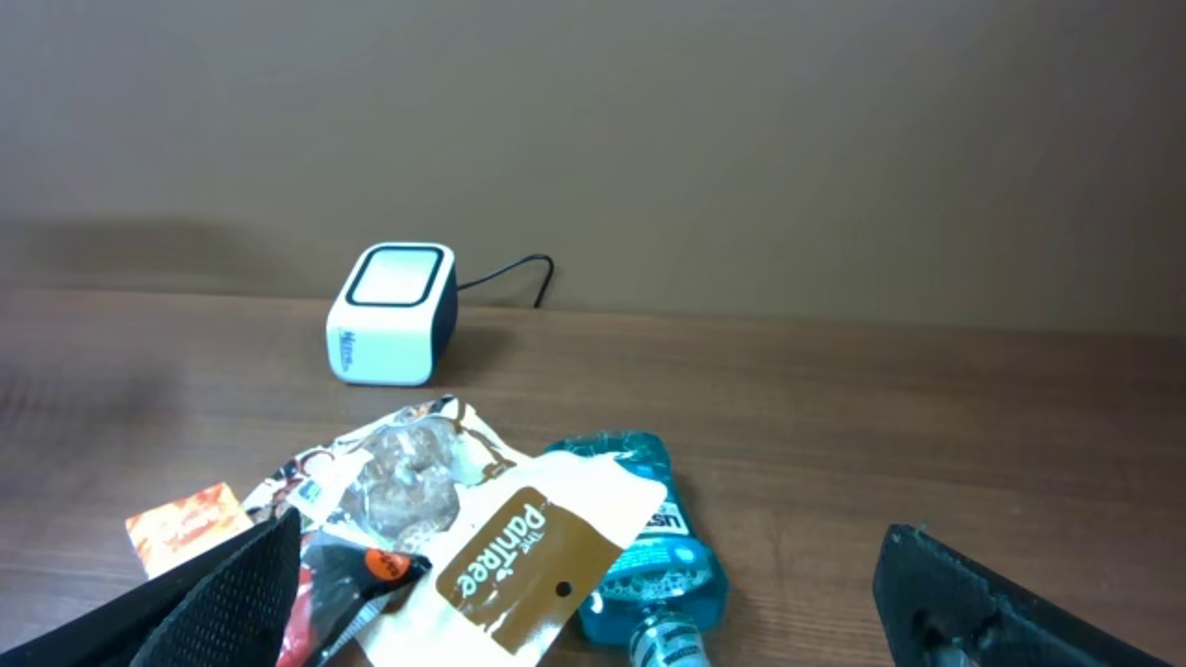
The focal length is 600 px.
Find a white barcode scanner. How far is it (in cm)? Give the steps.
Pixel: (393, 314)
Edges: (328, 314), (456, 314)
Size in pixels = 456 - 328 = 128 px
Real size: about 10.5 cm
Depth = focal length * real size / size in pixels = 600 * 10.5 / 128 = 49.2 cm
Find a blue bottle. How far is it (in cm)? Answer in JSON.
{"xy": [656, 601], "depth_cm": 27.0}
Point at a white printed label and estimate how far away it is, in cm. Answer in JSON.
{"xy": [664, 525], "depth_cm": 30.3}
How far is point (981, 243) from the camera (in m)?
0.556
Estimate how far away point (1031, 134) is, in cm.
51.0
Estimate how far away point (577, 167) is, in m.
0.573
